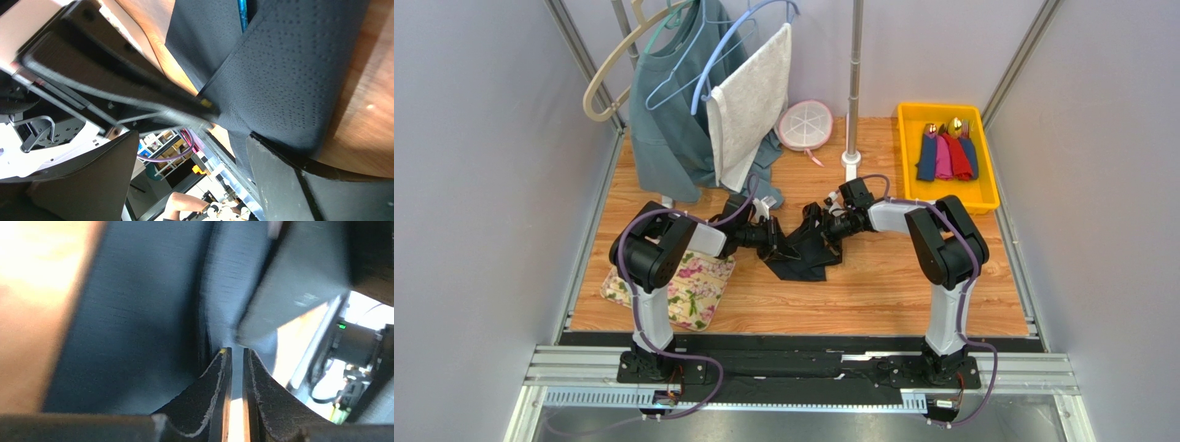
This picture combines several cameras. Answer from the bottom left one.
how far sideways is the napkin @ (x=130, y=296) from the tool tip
Left 1.3 inches

